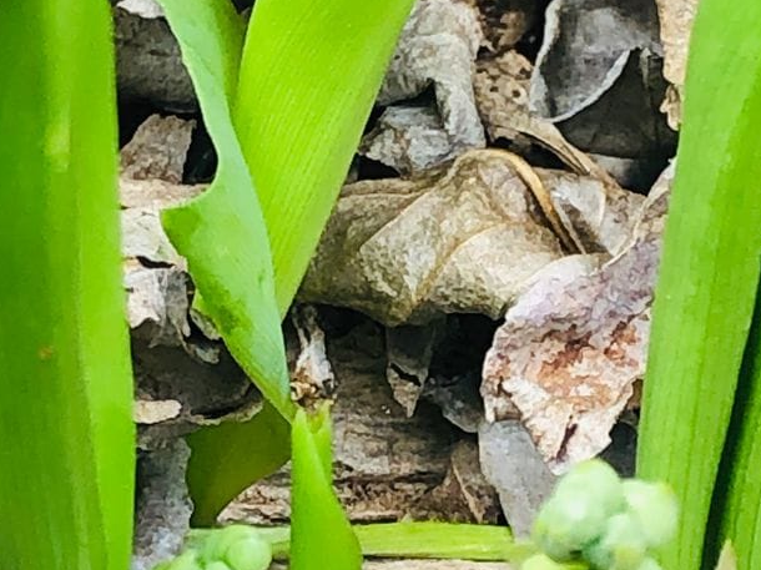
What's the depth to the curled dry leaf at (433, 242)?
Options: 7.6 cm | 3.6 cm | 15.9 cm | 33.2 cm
33.2 cm
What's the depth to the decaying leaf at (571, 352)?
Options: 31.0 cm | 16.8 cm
31.0 cm
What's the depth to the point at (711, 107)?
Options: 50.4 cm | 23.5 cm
23.5 cm
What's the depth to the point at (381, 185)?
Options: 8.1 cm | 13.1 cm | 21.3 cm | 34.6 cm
34.6 cm
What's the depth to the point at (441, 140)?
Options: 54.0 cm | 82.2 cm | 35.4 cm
35.4 cm
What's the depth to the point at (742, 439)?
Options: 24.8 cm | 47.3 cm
24.8 cm
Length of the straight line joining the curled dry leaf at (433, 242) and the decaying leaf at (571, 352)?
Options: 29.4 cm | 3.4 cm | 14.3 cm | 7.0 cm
3.4 cm
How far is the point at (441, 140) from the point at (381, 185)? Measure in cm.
1.6 cm
